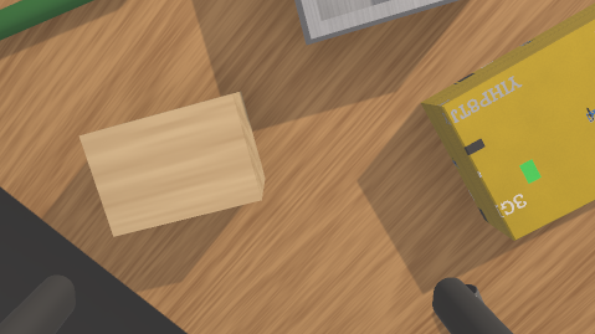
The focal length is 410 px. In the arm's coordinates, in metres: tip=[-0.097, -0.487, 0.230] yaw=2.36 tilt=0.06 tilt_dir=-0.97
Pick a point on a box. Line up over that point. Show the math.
Box: pixel (532, 126)
Where the gripper would land: (268, 177)
Error right in the picture ≈ 0.137 m
Error up in the picture ≈ 0.038 m
Picture right, in the arm's axes = (cos(yaw), sin(yaw)) = (cos(2.36), sin(2.36)) = (-0.710, 0.704)
Picture up, in the arm's axes = (-sin(yaw), cos(yaw)) = (-0.704, -0.710)
Move = error right · picture right + error up · picture up = 0.137 · (-0.710, 0.704) + 0.038 · (-0.704, -0.710) = (-0.124, 0.069) m
Goal = tip + move = (-0.097, -0.487) + (-0.124, 0.069) = (-0.221, -0.418) m
Distance to move = √((-0.124)² + 0.069²) = 0.142 m
Lined up before the move (within 0.02 m)? 0.142 ≥ 0.02, so no
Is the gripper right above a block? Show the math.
Block: pixel (175, 164)
Where the gripper would land: (268, 177)
Error right in the picture ≈ -0.047 m
Error up in the picture ≈ 0.016 m
Picture right, in the arm's axes = (cos(yaw), sin(yaw)) = (cos(2.36), sin(2.36)) = (-0.710, 0.704)
Picture up, in the arm's axes = (-sin(yaw), cos(yaw)) = (-0.704, -0.710)
Move = error right · picture right + error up · picture up = -0.047 · (-0.710, 0.704) + 0.016 · (-0.704, -0.710) = (0.022, -0.044) m
Goal = tip + move = (-0.097, -0.487) + (0.022, -0.044) = (-0.075, -0.531) m
Distance to move = √(0.022² + (-0.044)²) = 0.049 m
Lined up (within 0.02 m)? 0.049 ≥ 0.02, so no
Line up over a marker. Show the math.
Marker: pixel (40, 8)
Where the gripper would land: (268, 177)
Error right in the picture ≈ -0.132 m
Error up in the picture ≈ 0.099 m
Picture right, in the arm's axes = (cos(yaw), sin(yaw)) = (cos(2.36), sin(2.36)) = (-0.710, 0.704)
Picture up, in the arm's axes = (-sin(yaw), cos(yaw)) = (-0.704, -0.710)
Move = error right · picture right + error up · picture up = -0.132 · (-0.710, 0.704) + 0.099 · (-0.704, -0.710) = (0.024, -0.163) m
Goal = tip + move = (-0.097, -0.487) + (0.024, -0.163) = (-0.073, -0.650) m
Distance to move = √(0.024² + (-0.163)²) = 0.165 m
Lined up before the move (within 0.02 m)? 0.165 ≥ 0.02, so no
